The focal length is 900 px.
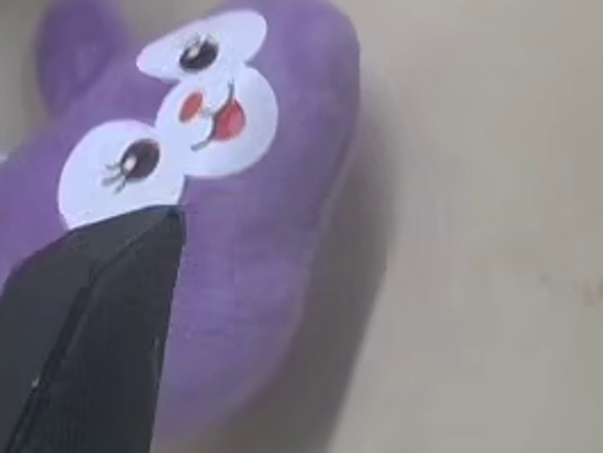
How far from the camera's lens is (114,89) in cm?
20.3

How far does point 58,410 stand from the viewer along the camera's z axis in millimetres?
68

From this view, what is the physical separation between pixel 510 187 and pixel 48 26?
5.15 inches

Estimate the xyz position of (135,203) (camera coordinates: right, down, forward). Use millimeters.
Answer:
(-32, -5, 179)

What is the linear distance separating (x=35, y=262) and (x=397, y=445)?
13.3cm

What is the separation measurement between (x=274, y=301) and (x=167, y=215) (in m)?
0.08

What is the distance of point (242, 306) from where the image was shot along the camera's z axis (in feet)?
0.56

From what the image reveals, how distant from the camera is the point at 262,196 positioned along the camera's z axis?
176 millimetres

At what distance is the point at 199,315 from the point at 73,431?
0.10 m

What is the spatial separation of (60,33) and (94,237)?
167mm

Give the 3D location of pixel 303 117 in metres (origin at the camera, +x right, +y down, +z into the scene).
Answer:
(0.001, -0.022, 0.183)

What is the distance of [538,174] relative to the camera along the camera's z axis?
22.4cm

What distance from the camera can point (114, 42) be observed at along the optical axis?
23.3 centimetres

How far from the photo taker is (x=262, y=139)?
180mm

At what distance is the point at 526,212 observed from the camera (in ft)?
0.72

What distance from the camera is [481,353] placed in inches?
8.11

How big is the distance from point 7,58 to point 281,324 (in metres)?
0.14

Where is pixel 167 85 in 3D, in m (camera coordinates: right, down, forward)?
(-0.029, -0.030, 0.195)
